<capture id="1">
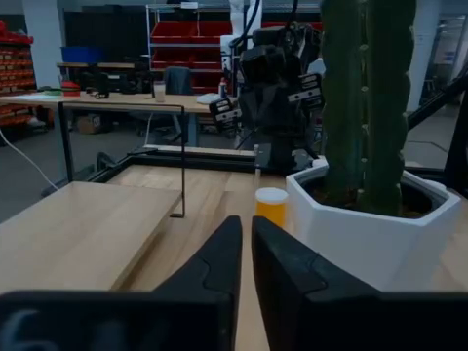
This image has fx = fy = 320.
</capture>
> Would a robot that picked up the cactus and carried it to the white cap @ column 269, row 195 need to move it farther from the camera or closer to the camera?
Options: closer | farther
farther
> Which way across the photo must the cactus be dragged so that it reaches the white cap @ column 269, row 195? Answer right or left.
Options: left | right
left
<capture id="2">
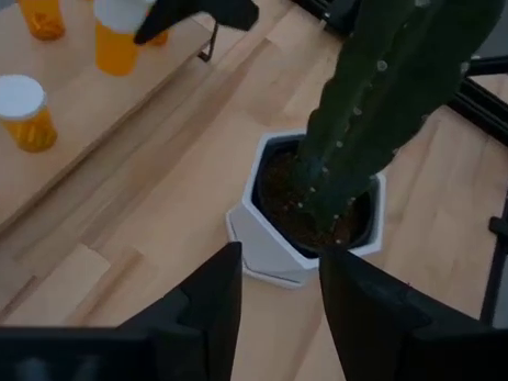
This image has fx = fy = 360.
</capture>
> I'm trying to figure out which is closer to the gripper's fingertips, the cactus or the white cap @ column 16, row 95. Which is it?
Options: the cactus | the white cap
the cactus
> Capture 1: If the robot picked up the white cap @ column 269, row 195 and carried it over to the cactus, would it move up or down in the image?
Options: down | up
up
